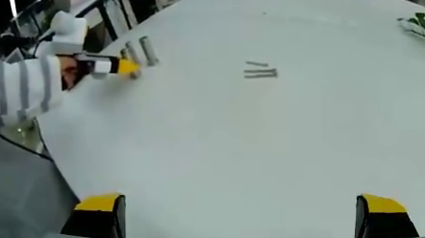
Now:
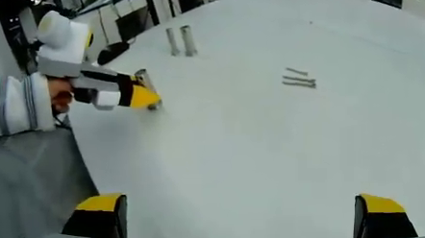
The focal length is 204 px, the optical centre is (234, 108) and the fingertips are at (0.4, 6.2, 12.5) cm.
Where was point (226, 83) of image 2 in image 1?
[190, 87]
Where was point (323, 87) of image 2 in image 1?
[285, 74]
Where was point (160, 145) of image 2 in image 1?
[137, 158]
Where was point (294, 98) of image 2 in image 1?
[258, 90]
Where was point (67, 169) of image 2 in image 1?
[57, 201]
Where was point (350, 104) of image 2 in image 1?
[314, 86]
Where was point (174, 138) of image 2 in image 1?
[149, 149]
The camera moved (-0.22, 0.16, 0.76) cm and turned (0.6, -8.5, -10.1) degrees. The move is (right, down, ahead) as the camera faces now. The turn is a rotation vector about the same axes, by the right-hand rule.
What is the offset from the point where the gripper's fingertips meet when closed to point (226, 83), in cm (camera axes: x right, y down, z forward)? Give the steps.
Same point in image 1: (190, 87)
Lens distortion: small
With the camera's turn undone = (190, 87) rotated by (-0.6, 8.5, 10.1) degrees = (225, 85)
Disparity in y = 85 - 83 = 2 px, too small to triangulate
Depth by eye ≈ 32.7 cm
Right of the camera = (x - centre x) * depth / focal length = (226 - 234) * 32.7 / 204 = -1.3 cm
Down from the camera = (y - centre y) * depth / focal length = (83 - 108) * 32.7 / 204 = -4.0 cm
Offset = (right, down, depth) - fingertips = (-1.3, -4.0, 32.7) - (0.4, 6.2, 12.5) = (-1.7, -10.2, 20.2) cm
Between the fingers? no
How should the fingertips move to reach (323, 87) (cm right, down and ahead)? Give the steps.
Same point in image 1: (285, 74)
Lens distortion: small
With the camera's turn undone = (285, 74) rotated by (-0.6, 8.5, 10.1) degrees = (324, 87)
Disparity in x = 324 - 323 = 1 px, too small to triangulate
Depth by eye ≈ 28.8 cm
Right of the camera ≈ 13.6 cm
Down from the camera ≈ -3.1 cm
Offset = (right, down, depth) - fingertips = (13.6, -3.1, 28.8) - (0.4, 6.2, 12.5) = (13.2, -9.3, 16.3) cm
Between the fingers? no
